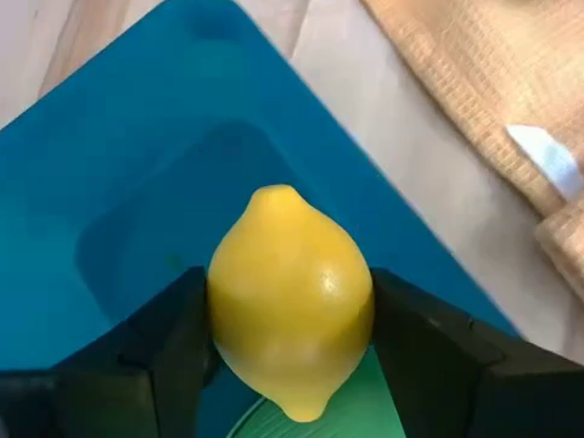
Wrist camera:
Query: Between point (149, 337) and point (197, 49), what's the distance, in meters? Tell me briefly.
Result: The distance of point (149, 337) from point (197, 49) is about 0.106 meters.
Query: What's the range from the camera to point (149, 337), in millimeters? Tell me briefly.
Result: From where the picture was taken, point (149, 337) is about 64 millimeters away.
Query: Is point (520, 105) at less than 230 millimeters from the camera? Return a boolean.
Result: True
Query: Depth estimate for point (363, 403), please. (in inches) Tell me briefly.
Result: The camera sees point (363, 403) at a depth of 4.7 inches.
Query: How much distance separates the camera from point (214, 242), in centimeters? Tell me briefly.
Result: Relative to the camera, point (214, 242) sits at a depth of 16.8 centimeters.
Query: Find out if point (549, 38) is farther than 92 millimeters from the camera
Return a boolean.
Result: True
